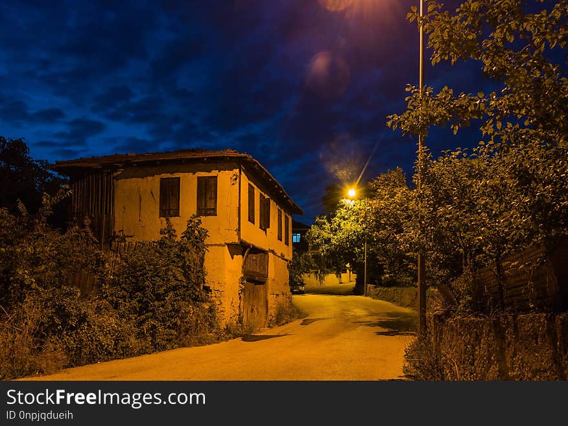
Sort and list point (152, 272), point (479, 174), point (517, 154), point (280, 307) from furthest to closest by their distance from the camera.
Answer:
point (280, 307)
point (152, 272)
point (479, 174)
point (517, 154)

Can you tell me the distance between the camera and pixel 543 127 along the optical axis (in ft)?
20.8

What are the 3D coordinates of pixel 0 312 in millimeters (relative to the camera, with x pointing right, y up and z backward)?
(-7356, -2573, -12698)

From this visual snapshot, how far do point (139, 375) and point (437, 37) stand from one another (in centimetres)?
835

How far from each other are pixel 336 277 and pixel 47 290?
50.9 metres

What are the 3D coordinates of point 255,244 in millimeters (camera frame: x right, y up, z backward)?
(-1211, -1308, -20549)

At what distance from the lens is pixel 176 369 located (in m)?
10.6

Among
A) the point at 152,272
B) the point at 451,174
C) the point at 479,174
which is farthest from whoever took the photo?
the point at 152,272

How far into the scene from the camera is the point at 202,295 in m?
16.9

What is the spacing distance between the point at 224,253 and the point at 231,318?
2501 mm

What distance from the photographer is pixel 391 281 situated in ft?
138

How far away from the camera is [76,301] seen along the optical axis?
12710 mm

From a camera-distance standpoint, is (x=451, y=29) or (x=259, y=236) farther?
(x=259, y=236)

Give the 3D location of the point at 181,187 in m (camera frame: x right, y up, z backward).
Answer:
(-3.96, 0.97, -18.85)

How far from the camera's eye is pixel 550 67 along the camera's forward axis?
6273mm

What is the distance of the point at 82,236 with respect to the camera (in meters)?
16.9

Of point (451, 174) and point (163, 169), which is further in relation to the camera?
point (163, 169)

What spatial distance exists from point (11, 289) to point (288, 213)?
17500 millimetres

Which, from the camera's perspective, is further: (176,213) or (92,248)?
(176,213)

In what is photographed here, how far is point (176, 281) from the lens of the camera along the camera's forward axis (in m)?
15.4

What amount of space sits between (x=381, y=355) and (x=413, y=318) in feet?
41.7

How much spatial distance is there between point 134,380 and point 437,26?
7.92 meters

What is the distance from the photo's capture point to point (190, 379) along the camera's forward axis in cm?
930
